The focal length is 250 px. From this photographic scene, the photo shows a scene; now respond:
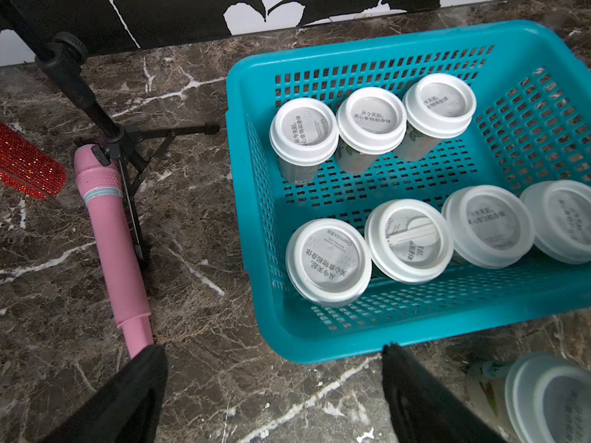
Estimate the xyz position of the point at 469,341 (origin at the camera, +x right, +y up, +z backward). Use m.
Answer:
(0.177, -0.115, -0.276)

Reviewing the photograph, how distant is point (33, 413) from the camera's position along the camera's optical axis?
21.8 centimetres

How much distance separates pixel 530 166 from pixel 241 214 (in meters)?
0.33

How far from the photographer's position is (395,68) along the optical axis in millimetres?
284

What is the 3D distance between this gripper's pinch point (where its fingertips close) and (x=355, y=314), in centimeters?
11.6

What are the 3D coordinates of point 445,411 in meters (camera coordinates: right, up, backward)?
(0.037, -0.045, -0.068)

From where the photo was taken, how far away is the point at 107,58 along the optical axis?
14.32 inches

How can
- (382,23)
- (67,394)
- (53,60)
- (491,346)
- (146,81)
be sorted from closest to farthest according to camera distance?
(53,60) → (67,394) → (491,346) → (146,81) → (382,23)

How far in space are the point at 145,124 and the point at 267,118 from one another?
185 millimetres

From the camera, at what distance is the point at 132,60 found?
0.36m

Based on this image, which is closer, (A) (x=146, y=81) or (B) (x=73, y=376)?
(B) (x=73, y=376)

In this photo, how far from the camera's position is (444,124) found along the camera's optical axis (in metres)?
0.27

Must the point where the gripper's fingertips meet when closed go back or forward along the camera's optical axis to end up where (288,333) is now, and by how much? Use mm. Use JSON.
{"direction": "forward", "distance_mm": 65}

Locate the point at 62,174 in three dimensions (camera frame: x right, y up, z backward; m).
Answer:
(-0.236, 0.045, -0.230)

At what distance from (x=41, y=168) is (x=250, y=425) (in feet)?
0.97

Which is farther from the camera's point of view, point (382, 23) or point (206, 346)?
point (382, 23)

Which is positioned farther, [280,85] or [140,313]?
[280,85]

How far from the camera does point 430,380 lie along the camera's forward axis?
77mm

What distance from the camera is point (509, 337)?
0.28 meters

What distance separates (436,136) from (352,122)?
0.312 feet

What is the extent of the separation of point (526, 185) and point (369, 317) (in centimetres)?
26.4

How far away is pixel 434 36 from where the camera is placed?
0.890 feet

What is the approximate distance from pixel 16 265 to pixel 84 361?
137 mm

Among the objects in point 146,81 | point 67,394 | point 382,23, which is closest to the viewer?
point 67,394

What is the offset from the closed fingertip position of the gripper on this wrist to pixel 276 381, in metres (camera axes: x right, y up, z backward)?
(-0.011, -0.099, -0.151)

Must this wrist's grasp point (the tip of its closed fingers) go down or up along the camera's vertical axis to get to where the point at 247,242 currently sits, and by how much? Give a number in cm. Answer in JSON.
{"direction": "up", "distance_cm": 3.4}

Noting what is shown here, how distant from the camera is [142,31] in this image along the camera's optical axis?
1.253ft
